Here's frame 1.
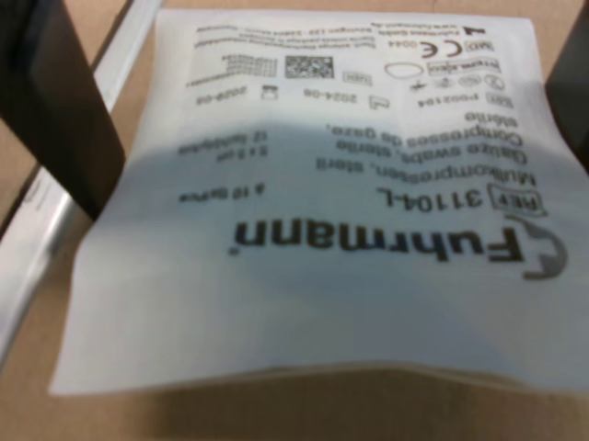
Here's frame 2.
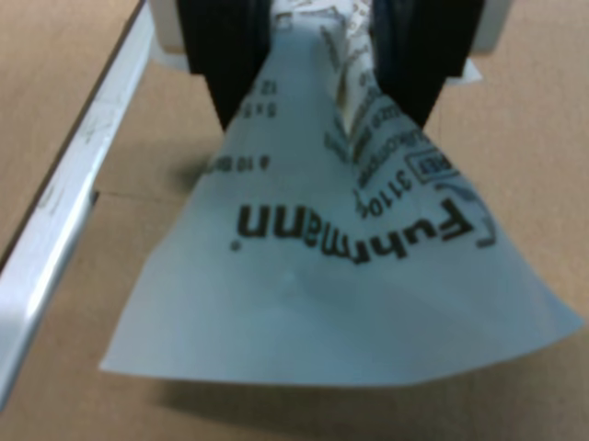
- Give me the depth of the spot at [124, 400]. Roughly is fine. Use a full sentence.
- The camera sees the spot at [124, 400] at a depth of 9 cm.
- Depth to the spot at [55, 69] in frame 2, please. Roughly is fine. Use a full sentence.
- Measured from the camera, the spot at [55, 69] in frame 2 is 14 cm away.
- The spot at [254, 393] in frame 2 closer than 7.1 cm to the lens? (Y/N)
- N
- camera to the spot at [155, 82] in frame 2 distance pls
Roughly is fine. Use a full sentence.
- The spot at [155, 82] in frame 2 appears at a camera distance of 14 cm.
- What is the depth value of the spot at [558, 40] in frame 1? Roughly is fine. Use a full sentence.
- The scene depth at the spot at [558, 40] in frame 1 is 15 cm.
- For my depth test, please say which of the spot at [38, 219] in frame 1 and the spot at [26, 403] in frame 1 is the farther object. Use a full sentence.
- Looking at the spot at [38, 219] in frame 1 and the spot at [26, 403] in frame 1, the one further back is the spot at [38, 219] in frame 1.
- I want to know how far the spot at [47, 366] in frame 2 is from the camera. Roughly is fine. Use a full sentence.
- Along the camera's viewing axis, the spot at [47, 366] in frame 2 is 10 cm out.
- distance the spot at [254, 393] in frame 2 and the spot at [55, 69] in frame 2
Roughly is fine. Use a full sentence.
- Between the spot at [254, 393] in frame 2 and the spot at [55, 69] in frame 2, the distance is 10 cm.
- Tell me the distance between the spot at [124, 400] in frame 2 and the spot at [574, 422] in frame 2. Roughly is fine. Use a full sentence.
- From the spot at [124, 400] in frame 2 to the spot at [574, 422] in frame 2 it is 7 cm.
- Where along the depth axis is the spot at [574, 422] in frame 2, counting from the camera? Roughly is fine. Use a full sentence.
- The z-distance from the camera to the spot at [574, 422] in frame 2 is 10 cm.
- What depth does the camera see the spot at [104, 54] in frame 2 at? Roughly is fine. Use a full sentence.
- From the lens, the spot at [104, 54] in frame 2 is about 15 cm away.
